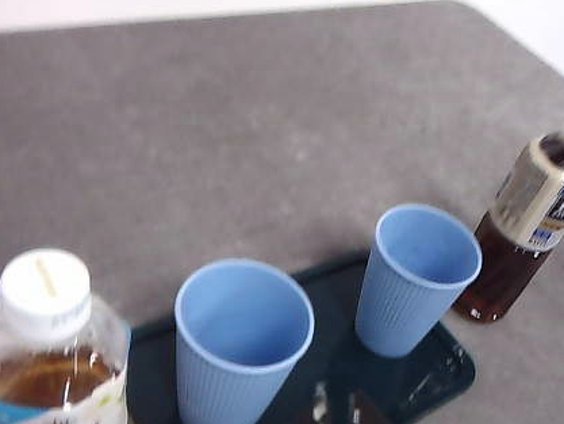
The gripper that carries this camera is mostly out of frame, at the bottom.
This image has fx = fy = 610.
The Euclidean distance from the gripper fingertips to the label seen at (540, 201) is 39 centimetres.
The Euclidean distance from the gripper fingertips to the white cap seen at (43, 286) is 15 centimetres.
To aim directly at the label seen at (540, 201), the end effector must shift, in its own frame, down.
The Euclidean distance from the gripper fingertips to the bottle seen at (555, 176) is 39 centimetres.
